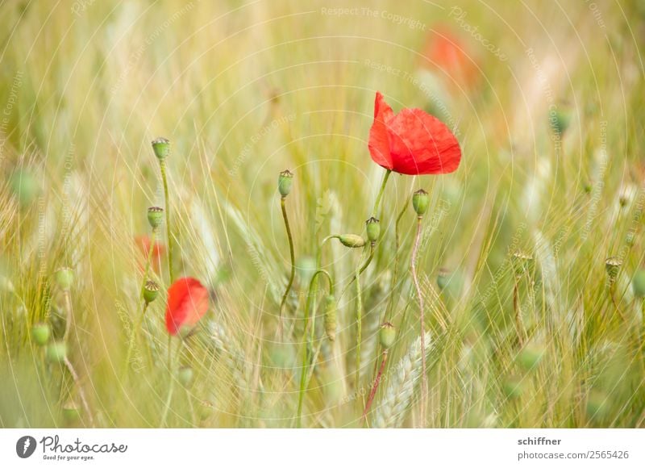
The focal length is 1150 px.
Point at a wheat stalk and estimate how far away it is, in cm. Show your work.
Position in the image: (401, 386)
Edges: (383, 427), (426, 332)
Size in pixels = √((426 - 383)² + (427 - 332)²) = 104 px
Real size ≈ 6.4 cm
Depth = focal length · real size / size in pixels = 1150 · 6.4 / 104 = 70.8 cm
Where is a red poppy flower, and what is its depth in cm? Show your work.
Position in the image: (412, 141)
Edges: (372, 124), (459, 162)
Size in pixels = √((459 - 372)² + (162 - 124)²) = 95 px
Real size ≈ 5.6 cm
Depth = focal length · real size / size in pixels = 1150 · 5.6 / 95 = 67.8 cm
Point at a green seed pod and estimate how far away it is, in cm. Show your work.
Position in the image: (330, 317)
Edges: (330, 294), (330, 340)
Size in pixels = 340 - 294 = 46 px
Real size ≈ 2.8 cm
Depth = focal length · real size / size in pixels = 1150 · 2.8 / 46 = 70.0 cm
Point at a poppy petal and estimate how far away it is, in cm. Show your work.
Position in the image: (380, 133)
Edges: (380, 93), (380, 165)
Size in pixels = 165 - 93 = 72 px
Real size ≈ 4.3 cm
Depth = focal length · real size / size in pixels = 1150 · 4.3 / 72 = 68.7 cm
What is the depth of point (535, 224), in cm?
71.6
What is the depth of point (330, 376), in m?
0.70
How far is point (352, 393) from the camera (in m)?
0.70
